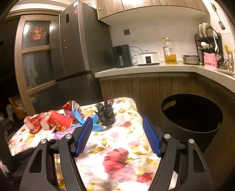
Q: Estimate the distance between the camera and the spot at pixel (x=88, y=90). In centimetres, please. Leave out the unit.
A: 89.0
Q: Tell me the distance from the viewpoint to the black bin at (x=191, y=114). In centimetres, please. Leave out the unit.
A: 27.6
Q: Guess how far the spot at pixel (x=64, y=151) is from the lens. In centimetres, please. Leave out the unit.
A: 5.4
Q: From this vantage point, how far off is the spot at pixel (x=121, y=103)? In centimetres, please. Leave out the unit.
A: 48.6
